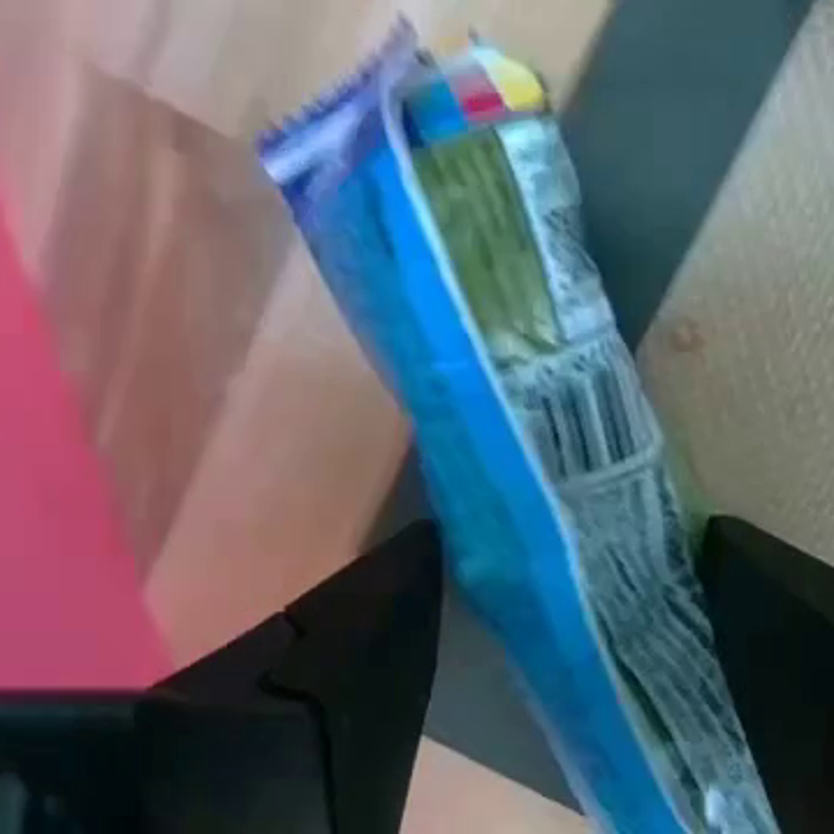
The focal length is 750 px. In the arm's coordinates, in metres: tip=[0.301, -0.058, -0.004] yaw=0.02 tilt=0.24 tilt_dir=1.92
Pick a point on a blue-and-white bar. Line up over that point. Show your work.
Blue-and-white bar: at (529, 441)
Going straight down, the gripper lands at: (580, 555)
Gap right in the picture ≈ -0.006 m
Gap up in the picture ≈ 0.020 m
Picture right, in the arm's axes = (cos(yaw), sin(yaw)) = (cos(0.02), sin(0.02)) = (1.000, 0.020)
Picture up, in the arm's axes = (-sin(yaw), cos(yaw)) = (-0.020, 1.000)
Move = gap right × picture right + gap up × picture up = -0.006 × (1.000, 0.020) + 0.020 × (-0.020, 1.000) = (-0.006, 0.020) m
Goal = tip + move = (0.301, -0.058) + (-0.006, 0.020) = (0.295, -0.038) m
Distance to move = √((-0.006)² + 0.020²) = 0.021 m
Lined up before moving (within 0.02 m)? 0.021 ≥ 0.02, so no
